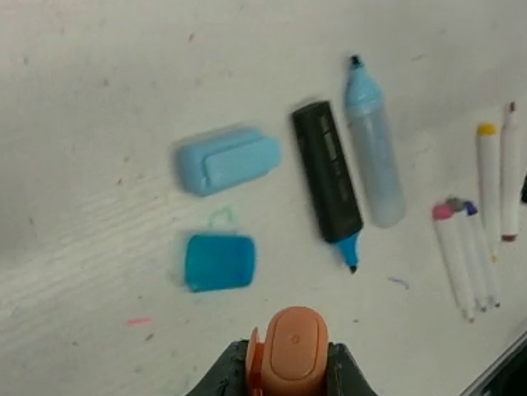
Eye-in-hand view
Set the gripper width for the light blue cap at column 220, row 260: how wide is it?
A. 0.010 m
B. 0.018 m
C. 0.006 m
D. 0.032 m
D

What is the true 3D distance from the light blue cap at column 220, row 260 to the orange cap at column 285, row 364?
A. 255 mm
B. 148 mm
B

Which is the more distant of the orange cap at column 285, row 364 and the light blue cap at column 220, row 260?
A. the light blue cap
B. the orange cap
A

